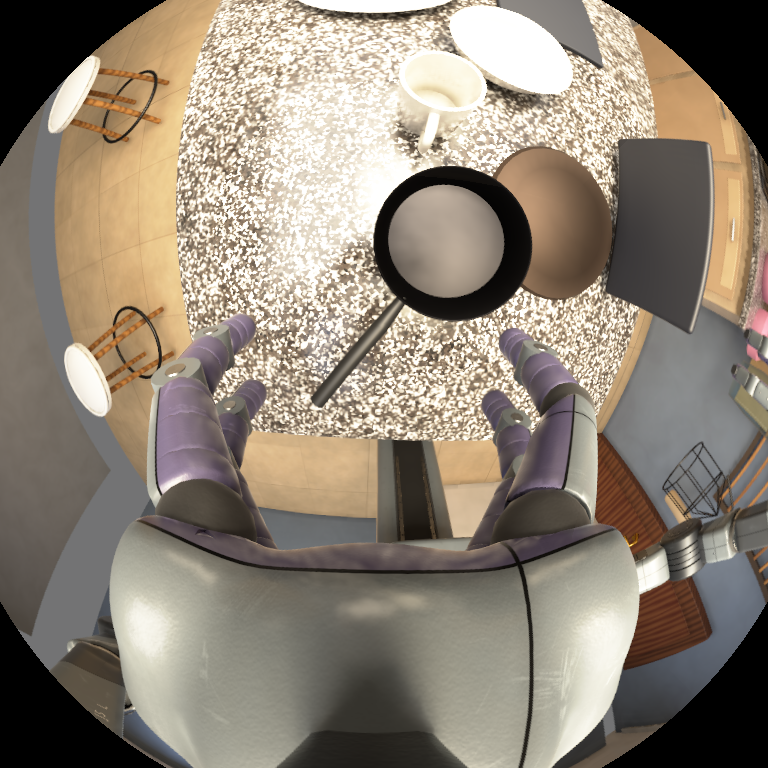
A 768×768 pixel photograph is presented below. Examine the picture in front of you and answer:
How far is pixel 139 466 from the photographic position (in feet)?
6.83

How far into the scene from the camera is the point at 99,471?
6.555ft

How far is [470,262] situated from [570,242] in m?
0.17

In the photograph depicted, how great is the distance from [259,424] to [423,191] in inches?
18.18

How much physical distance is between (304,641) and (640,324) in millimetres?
2382

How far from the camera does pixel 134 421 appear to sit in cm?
171.3

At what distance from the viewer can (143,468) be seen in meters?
2.09

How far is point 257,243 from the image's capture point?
0.30m

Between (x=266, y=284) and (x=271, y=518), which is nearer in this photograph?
(x=266, y=284)

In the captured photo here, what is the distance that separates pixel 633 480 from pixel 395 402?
2271mm

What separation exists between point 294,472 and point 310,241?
6.507 ft

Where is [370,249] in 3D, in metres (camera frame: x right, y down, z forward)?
(-0.017, -0.172, 0.310)

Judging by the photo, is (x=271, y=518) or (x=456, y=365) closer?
(x=456, y=365)

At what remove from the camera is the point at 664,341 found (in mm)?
1165

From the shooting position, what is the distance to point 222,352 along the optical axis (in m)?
0.10

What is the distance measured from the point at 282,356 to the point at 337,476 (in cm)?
178.1

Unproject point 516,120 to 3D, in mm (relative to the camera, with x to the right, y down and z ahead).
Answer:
(180, -358, 200)

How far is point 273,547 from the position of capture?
0.07 meters

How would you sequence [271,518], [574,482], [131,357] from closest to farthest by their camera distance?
[574,482]
[131,357]
[271,518]

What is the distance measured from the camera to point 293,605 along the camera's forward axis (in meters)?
0.02

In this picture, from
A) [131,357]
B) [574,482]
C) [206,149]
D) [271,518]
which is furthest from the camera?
[271,518]

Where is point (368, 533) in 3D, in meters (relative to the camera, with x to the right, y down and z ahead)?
(-0.142, 1.373, 2.178)

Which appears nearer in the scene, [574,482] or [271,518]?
[574,482]
